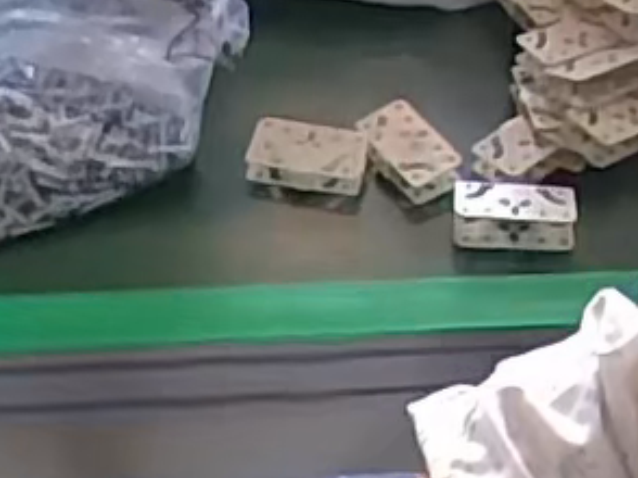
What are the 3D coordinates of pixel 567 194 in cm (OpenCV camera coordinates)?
(16.5, -2.9, 80.4)

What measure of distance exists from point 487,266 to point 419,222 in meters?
0.071

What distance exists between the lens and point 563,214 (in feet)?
2.590

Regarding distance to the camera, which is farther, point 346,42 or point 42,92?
point 346,42

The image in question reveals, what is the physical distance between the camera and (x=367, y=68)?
95.4 cm

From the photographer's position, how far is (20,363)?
2.484ft

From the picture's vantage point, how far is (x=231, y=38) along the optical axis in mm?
845

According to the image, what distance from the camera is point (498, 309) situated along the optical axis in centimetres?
74.7

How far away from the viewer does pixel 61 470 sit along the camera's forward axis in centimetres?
89.1

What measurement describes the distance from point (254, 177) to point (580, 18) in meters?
0.268

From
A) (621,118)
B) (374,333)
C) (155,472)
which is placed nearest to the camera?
(374,333)

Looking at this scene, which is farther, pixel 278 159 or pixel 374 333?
pixel 278 159

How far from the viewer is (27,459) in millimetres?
872

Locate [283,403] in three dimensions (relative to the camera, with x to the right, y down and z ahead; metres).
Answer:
(-0.023, 0.106, 0.804)

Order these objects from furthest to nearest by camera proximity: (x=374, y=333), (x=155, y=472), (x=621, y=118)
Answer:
(x=155, y=472) → (x=621, y=118) → (x=374, y=333)

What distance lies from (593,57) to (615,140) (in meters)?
0.066

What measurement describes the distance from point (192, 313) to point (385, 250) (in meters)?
0.145

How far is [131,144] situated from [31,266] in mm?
102

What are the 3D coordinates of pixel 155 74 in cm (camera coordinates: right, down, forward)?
(-11.1, -11.2, 83.8)

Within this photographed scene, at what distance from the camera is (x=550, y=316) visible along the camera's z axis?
0.743 meters

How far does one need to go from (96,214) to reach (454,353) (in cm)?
25.5

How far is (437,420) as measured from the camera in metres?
0.433
